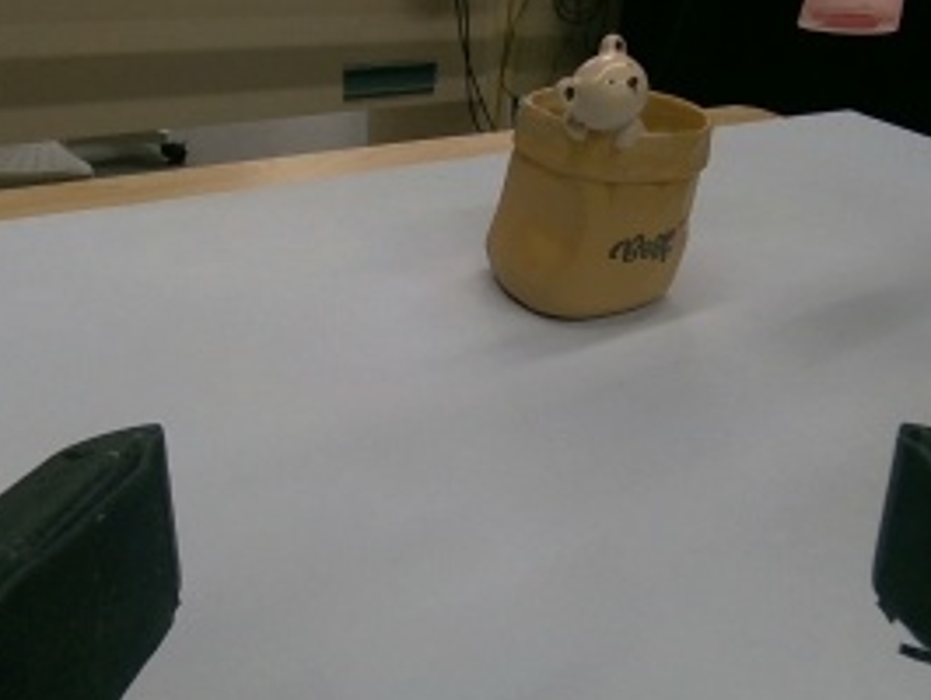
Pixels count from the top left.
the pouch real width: 74 mm
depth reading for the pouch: 289 mm
